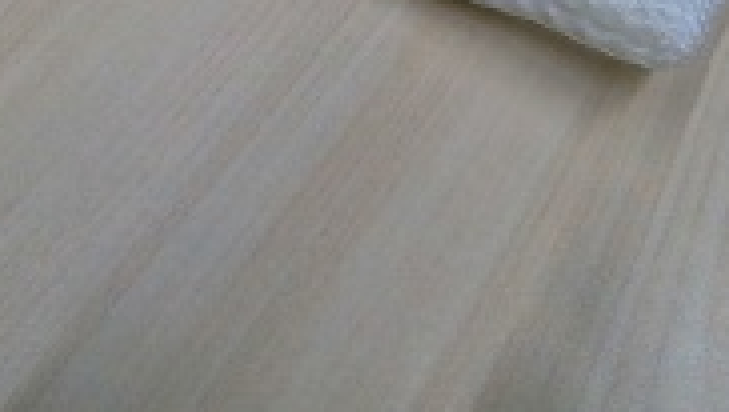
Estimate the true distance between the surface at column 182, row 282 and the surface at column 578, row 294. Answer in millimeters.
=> It comes to 57 millimeters.
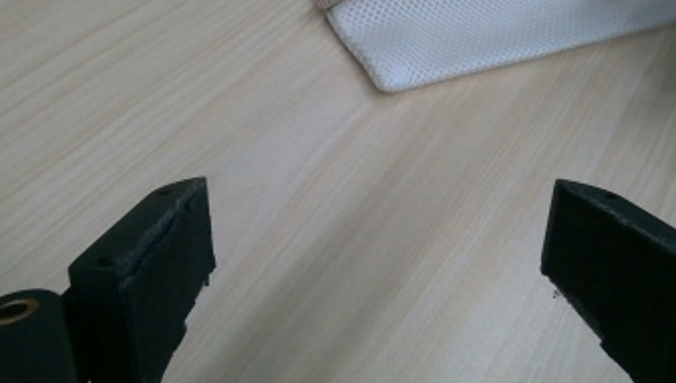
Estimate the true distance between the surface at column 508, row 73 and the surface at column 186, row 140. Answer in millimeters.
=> It comes to 189 millimeters.
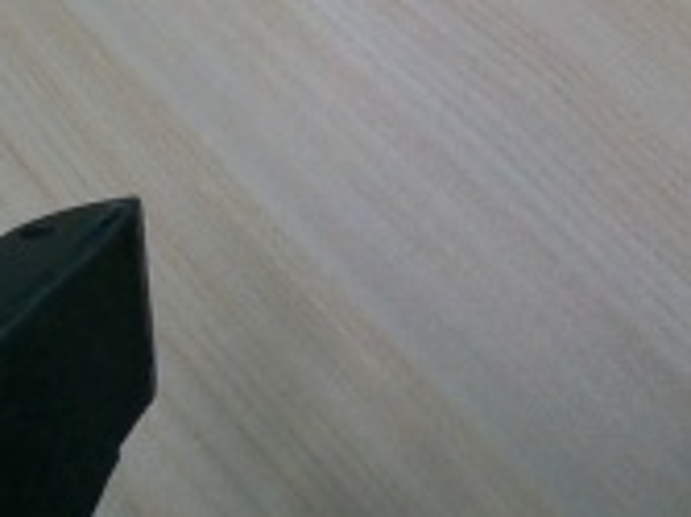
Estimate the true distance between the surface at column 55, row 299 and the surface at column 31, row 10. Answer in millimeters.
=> It comes to 104 millimeters.
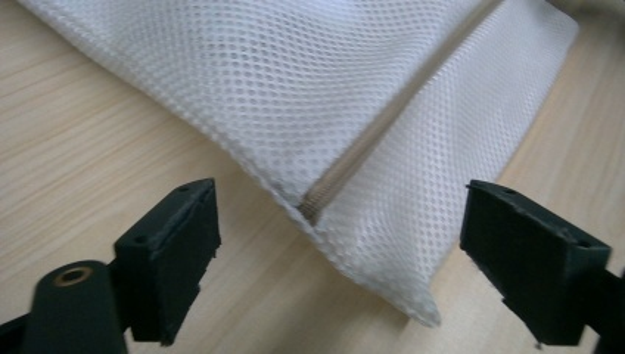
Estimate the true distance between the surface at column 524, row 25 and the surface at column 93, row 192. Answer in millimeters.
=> It comes to 297 millimeters.
